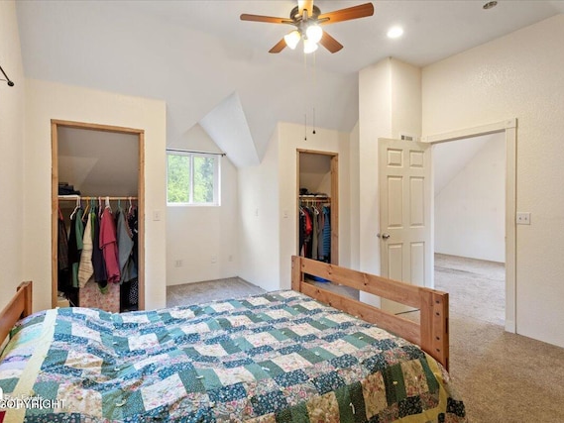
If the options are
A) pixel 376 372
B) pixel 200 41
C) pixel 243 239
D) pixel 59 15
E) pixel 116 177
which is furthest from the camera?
pixel 243 239

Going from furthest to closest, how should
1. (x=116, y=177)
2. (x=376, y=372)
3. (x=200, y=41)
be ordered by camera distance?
(x=116, y=177) → (x=200, y=41) → (x=376, y=372)

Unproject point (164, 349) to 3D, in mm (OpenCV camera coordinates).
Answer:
(-558, 652, 1427)

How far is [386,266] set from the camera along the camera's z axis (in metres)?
3.39

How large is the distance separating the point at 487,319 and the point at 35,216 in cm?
458

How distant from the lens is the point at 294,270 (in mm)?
2435

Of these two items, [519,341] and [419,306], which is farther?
[519,341]

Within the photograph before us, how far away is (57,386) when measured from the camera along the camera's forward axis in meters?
0.98

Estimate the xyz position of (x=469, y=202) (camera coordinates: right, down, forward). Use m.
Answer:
(4.08, -0.19, 6.76)

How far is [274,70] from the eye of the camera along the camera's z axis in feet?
11.6

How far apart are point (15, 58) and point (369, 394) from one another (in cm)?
324

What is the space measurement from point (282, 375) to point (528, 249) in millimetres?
2848

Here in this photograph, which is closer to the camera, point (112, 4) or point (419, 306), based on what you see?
point (419, 306)

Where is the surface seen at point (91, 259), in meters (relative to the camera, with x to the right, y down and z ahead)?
(-1.95, 0.49, 3.07)

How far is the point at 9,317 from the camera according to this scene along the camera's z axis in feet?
4.60

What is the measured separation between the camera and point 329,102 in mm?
4174

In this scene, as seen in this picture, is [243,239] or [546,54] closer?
[546,54]

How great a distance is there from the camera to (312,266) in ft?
7.54

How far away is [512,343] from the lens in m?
2.73

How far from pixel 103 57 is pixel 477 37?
3599 millimetres

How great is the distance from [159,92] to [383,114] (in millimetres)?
2497

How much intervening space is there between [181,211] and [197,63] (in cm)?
218

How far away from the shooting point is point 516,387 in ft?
6.76
